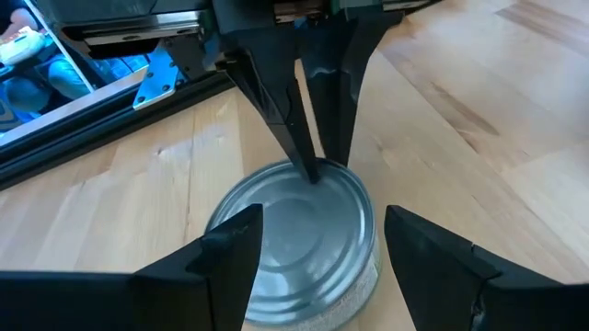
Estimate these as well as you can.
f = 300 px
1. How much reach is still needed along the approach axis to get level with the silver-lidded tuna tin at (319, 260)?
roughly 0.017 m
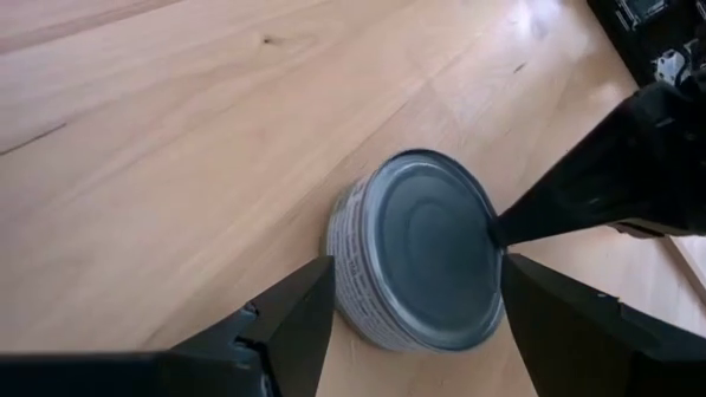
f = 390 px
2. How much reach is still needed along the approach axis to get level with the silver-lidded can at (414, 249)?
roughly 0.047 m
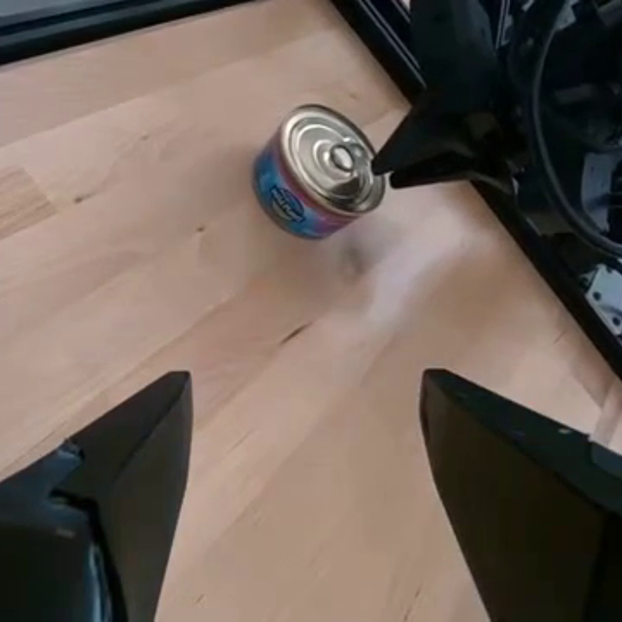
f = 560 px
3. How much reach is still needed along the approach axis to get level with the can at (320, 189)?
roughly 0.272 m
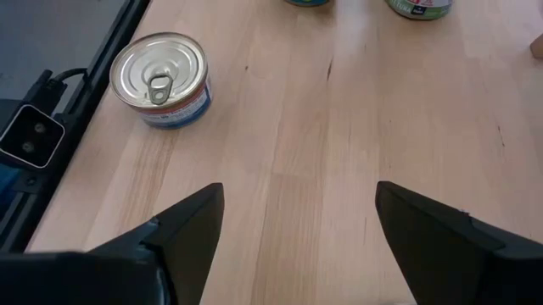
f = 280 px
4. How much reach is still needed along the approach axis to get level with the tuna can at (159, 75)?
roughly 0.156 m
